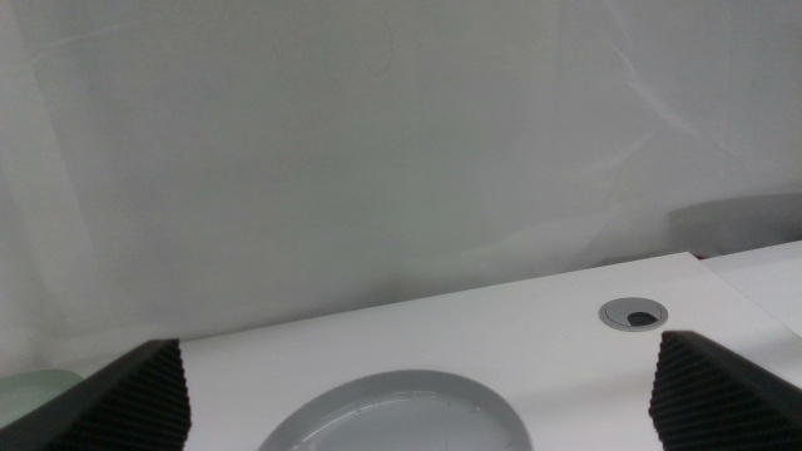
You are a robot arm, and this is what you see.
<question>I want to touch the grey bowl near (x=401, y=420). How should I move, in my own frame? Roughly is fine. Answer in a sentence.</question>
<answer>My fingers reach the grey bowl near (x=401, y=420) once I move 1 centimetre left, 21 centimetres down and 24 centimetres forward.</answer>
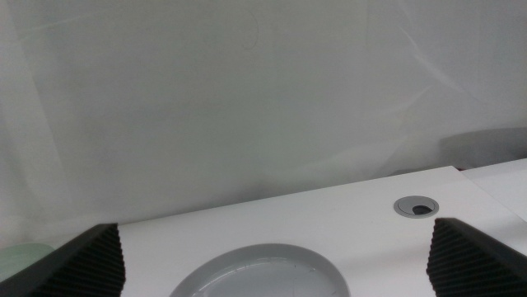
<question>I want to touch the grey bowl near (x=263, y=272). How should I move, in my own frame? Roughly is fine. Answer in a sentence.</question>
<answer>My fingers reach the grey bowl near (x=263, y=272) once I move 1 centimetre left, 21 centimetres down and 25 centimetres forward.</answer>
